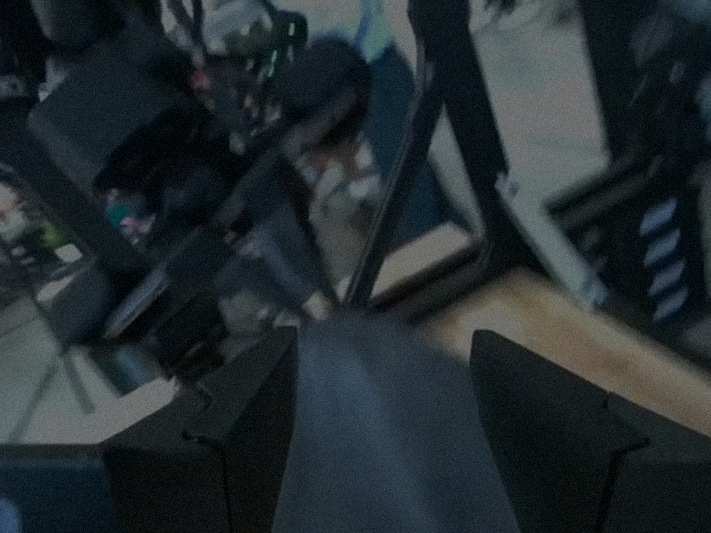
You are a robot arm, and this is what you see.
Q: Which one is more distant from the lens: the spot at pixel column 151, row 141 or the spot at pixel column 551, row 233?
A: The spot at pixel column 551, row 233 is more distant.
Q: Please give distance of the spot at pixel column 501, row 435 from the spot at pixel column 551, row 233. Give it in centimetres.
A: Just about 44 centimetres.
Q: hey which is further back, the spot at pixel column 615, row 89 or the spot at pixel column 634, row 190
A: Farther: the spot at pixel column 615, row 89
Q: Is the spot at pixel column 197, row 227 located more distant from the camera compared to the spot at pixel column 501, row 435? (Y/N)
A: Y.
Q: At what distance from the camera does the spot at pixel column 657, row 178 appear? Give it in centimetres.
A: Depth: 57 centimetres.
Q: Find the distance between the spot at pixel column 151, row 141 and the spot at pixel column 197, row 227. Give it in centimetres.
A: roughly 4 centimetres
